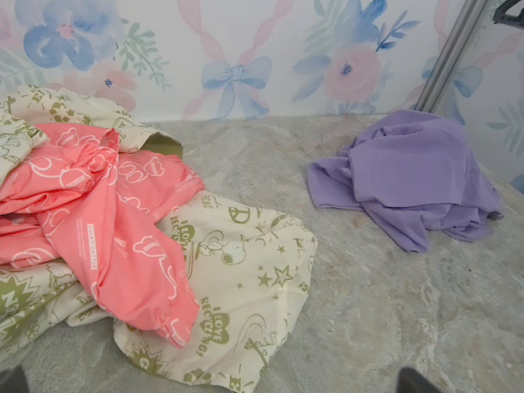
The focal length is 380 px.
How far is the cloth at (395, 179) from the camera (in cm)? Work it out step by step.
Physical size ≈ 20.0 cm
Opposite edges: (367, 127), (429, 242)
Size in pixels = √((429 - 367)² + (242 - 127)²) = 131 px
Distance = focal length × physical size / size in pixels = 380 × 20.0 / 131 = 58.0 cm
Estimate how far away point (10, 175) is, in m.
0.348
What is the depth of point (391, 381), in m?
0.372
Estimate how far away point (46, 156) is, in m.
0.365
